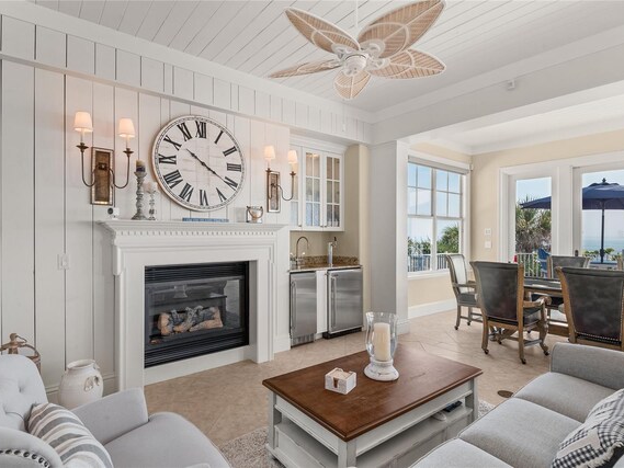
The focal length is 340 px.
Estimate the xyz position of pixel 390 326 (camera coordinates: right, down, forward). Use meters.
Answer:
(0.46, 0.54, 2.02)

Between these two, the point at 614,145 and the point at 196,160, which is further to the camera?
the point at 614,145

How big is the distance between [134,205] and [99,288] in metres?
0.76

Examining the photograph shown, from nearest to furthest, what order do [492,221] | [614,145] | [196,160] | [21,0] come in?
[21,0] → [196,160] → [614,145] → [492,221]

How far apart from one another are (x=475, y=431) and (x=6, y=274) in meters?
3.13

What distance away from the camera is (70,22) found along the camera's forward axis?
8.53 feet

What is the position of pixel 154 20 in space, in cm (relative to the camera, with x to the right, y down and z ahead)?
(-124, -167, 266)

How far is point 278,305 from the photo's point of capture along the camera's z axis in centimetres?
390

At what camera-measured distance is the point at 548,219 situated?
5.60m

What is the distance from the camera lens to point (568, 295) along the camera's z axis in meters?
3.10

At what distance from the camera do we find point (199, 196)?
11.0ft

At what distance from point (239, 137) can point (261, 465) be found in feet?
9.66

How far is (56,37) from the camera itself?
2565 millimetres

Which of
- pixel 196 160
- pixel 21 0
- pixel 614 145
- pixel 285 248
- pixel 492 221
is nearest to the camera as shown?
pixel 21 0

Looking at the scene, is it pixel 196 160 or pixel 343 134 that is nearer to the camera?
pixel 196 160

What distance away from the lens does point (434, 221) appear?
19.1ft

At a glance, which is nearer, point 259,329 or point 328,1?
point 328,1

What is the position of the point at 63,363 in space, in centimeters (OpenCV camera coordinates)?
(-196, 102, 266)

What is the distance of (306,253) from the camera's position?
481cm

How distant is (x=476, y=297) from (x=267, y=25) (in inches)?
146

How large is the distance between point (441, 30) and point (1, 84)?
3360 millimetres

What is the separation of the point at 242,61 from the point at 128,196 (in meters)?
1.66

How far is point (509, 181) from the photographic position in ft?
19.9
